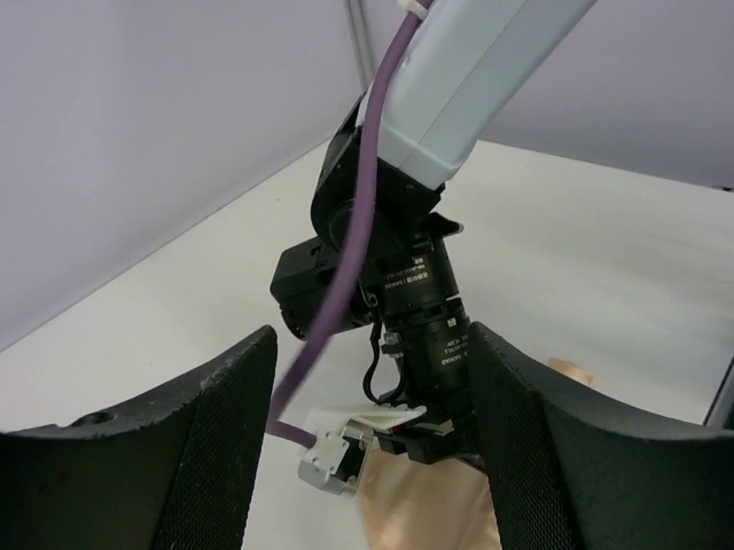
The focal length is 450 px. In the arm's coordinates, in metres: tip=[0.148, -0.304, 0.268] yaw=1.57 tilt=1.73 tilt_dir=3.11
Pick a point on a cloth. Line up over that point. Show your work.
Cloth: pixel (416, 507)
Going straight down, the gripper lands: below the picture
Gap right in the picture ≈ -0.015 m
Gap up in the picture ≈ 0.046 m
Picture right, in the arm's axes = (cos(yaw), sin(yaw)) = (cos(1.57), sin(1.57)) = (0.001, 1.000)
Picture up, in the arm's axes = (-sin(yaw), cos(yaw)) = (-1.000, 0.001)
Move = gap right × picture right + gap up × picture up = -0.015 × (0.001, 1.000) + 0.046 × (-1.000, 0.001) = (-0.046, -0.015) m
Target = tip + move = (0.148, -0.304) + (-0.046, -0.015) = (0.102, -0.319) m
Length of the move = √((-0.046)² + (-0.015)²) = 0.048 m
Lined up to begin with (within 0.02 m)? 0.048 ≥ 0.02, so no
